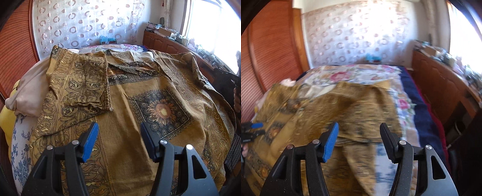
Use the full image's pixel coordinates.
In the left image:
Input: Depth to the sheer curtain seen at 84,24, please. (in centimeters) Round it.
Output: Around 121 cm.
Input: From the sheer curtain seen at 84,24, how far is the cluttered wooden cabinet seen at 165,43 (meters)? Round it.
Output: Just about 1.55 m.
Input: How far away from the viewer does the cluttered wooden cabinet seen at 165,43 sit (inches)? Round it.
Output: Roughly 50 in from the viewpoint.
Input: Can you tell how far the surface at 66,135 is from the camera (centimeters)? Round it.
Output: Approximately 11 cm.
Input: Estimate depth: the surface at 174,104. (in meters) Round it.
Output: I'd say 0.16 m.
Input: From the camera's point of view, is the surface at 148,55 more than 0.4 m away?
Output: no
